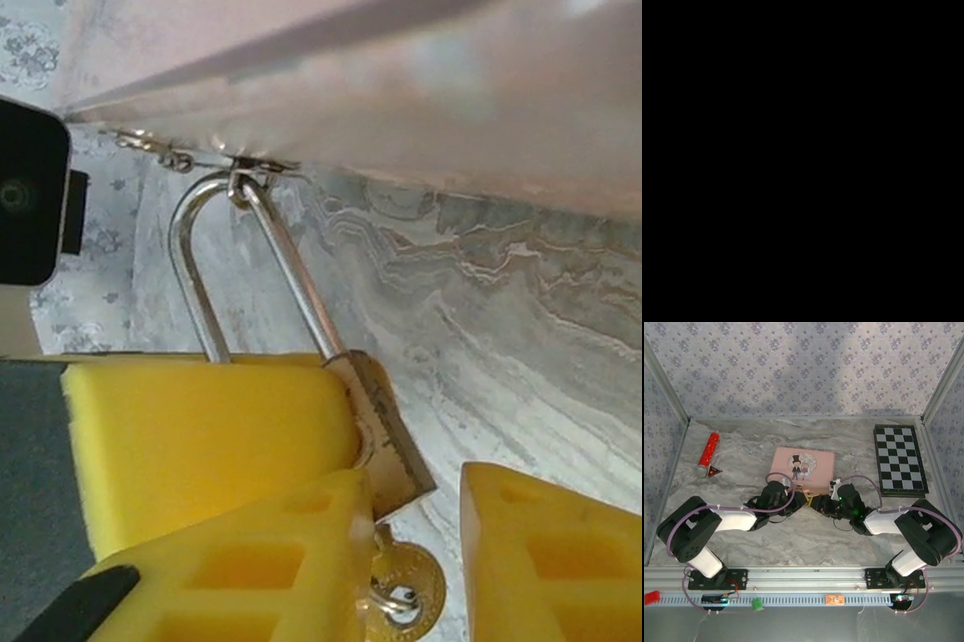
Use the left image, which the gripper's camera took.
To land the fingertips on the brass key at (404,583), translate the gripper 2 millimetres left, 11 millimetres down and 6 millimetres back.
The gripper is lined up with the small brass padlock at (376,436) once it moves 6 millimetres left and 5 millimetres up.
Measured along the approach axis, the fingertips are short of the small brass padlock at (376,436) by 8 millimetres.
